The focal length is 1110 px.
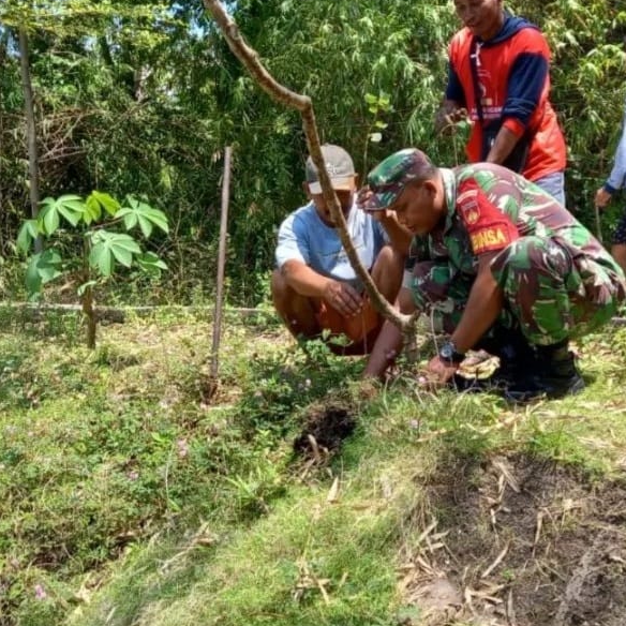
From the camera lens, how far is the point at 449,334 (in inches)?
168

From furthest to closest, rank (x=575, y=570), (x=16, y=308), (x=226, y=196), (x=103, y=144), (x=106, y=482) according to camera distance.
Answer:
1. (x=103, y=144)
2. (x=16, y=308)
3. (x=226, y=196)
4. (x=106, y=482)
5. (x=575, y=570)

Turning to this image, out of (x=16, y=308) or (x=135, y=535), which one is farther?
(x=16, y=308)

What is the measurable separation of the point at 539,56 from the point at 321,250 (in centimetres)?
127

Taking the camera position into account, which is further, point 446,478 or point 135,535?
point 135,535

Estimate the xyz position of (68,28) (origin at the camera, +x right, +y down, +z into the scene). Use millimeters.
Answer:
(-1389, -1615, 6324)

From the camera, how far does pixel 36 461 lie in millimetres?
4793

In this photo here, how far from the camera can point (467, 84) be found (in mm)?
4970

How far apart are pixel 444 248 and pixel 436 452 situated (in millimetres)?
852

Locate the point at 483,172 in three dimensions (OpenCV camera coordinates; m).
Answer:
(0.63, -0.52, 4.06)

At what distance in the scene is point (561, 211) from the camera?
4.20 meters

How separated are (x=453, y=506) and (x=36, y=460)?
2.07 m

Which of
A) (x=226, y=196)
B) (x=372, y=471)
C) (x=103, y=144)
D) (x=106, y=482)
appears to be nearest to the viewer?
(x=372, y=471)

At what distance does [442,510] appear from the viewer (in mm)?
3546

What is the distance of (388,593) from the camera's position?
3.31 m

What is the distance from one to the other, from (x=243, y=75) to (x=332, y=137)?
4.03 ft

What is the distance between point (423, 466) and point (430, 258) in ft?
3.03

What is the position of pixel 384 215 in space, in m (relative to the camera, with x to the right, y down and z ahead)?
(0.28, -0.38, 4.30)

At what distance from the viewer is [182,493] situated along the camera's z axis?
432 cm

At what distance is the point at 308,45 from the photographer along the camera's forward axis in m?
7.69

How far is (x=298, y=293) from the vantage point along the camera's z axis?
4803mm

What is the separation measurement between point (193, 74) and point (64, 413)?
14.2ft

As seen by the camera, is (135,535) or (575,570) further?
(135,535)
